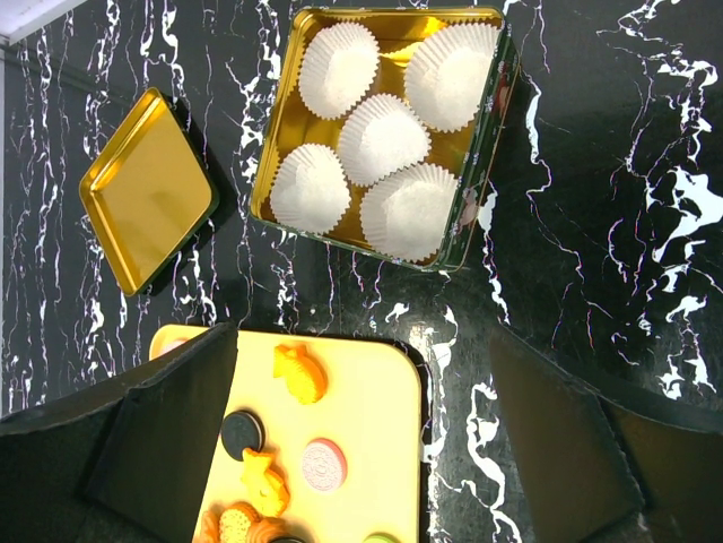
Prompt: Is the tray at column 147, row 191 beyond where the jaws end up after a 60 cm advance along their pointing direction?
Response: no

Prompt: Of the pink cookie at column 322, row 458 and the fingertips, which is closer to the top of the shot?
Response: the fingertips

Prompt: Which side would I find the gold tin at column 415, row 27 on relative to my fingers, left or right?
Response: right

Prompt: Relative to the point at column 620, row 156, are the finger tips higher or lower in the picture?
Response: lower

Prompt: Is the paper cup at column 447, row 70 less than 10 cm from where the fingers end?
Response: no

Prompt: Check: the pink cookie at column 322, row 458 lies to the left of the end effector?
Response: yes

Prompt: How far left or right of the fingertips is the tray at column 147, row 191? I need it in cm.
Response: left 24.6

